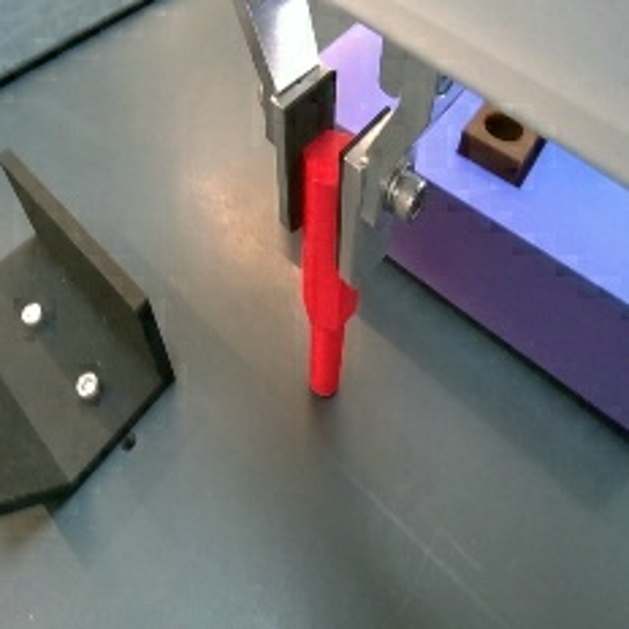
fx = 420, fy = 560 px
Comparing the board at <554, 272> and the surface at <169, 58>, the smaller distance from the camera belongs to the board at <554, 272>.
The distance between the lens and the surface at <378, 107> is 229mm.
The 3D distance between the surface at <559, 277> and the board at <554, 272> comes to 3mm.
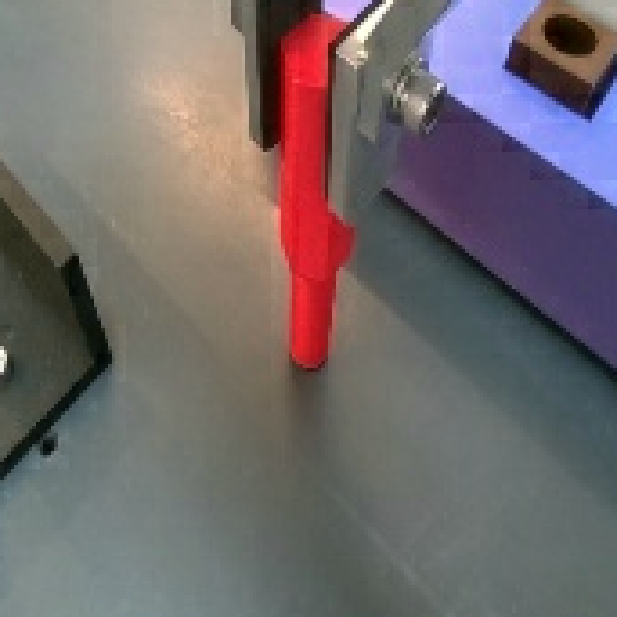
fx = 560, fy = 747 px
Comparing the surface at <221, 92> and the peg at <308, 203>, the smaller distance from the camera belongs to the peg at <308, 203>.
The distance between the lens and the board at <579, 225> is 187mm.
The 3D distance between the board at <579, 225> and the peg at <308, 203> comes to 93mm.
